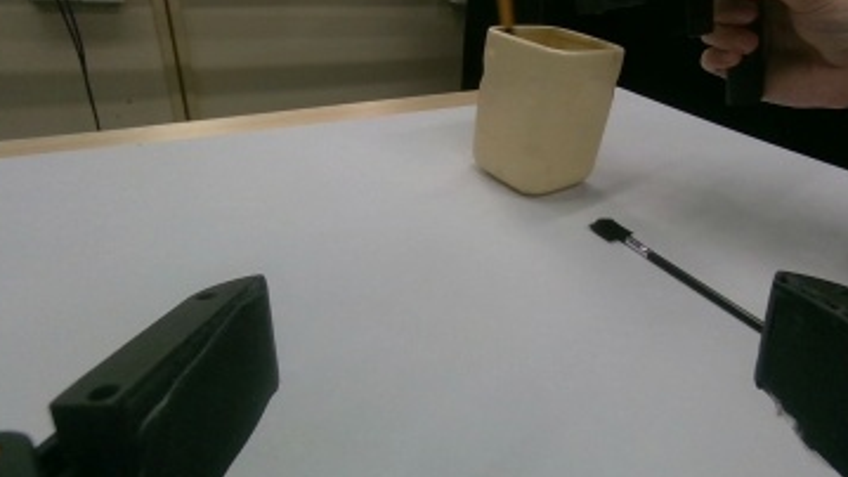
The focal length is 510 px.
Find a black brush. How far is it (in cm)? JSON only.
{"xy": [674, 265], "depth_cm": 34.2}
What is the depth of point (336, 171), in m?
0.40
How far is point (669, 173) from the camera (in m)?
0.48
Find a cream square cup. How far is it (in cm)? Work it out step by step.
Position in the image: (546, 107)
Opposite edges: (477, 94), (603, 126)
Apparent size = √((603 - 477)² + (126 - 94)²) = 130 px
True size ≈ 9.9 cm
Depth = focal length × true size / apparent size = 510 × 9.9 / 130 = 38.8 cm
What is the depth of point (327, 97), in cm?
162.0
